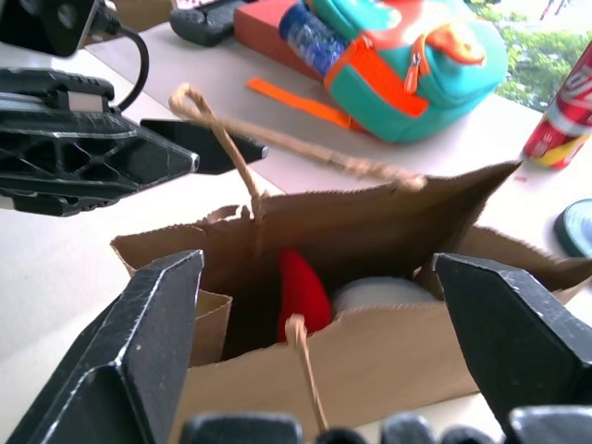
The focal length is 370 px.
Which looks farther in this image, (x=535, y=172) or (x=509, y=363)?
(x=535, y=172)

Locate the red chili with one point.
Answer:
(303, 294)

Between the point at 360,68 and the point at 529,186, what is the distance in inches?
9.13

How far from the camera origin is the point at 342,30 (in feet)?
1.377

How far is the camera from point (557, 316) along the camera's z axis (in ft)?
0.212

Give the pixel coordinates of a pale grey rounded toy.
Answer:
(379,294)

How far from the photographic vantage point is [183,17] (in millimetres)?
581

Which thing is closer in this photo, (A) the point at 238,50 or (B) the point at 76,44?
(B) the point at 76,44

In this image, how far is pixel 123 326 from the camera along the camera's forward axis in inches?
2.43

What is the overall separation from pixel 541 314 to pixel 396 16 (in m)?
0.446

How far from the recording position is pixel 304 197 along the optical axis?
170 millimetres

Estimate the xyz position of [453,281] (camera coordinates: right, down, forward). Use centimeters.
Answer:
(4.2, 1.5, 9.4)

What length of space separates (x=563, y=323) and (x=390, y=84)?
38.0cm

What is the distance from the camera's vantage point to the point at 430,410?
0.236 meters

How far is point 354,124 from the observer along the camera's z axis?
46.9 centimetres

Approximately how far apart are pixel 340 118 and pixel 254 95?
0.419 ft

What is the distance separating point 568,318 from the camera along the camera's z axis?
0.212ft

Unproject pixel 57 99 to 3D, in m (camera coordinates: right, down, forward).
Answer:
(-0.076, -0.040, 0.117)

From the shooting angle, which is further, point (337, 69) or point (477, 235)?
point (337, 69)
